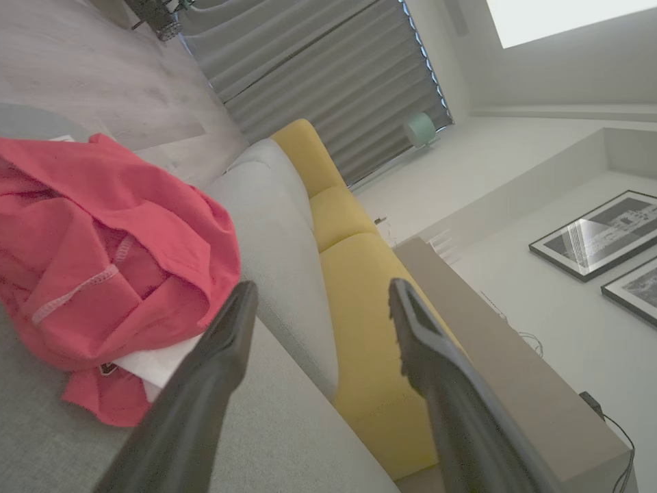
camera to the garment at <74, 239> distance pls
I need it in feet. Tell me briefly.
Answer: It's 0.7 ft away.
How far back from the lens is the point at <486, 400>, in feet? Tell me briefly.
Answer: 0.2 ft, roughly.
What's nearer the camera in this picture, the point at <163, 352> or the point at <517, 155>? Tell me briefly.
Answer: The point at <163, 352> sits closer.
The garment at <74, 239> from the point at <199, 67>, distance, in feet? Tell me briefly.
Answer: Straight line: 11.3 ft.
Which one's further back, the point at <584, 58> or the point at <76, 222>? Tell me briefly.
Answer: Probably the point at <584, 58>.
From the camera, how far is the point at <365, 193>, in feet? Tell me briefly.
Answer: 10.3 ft.
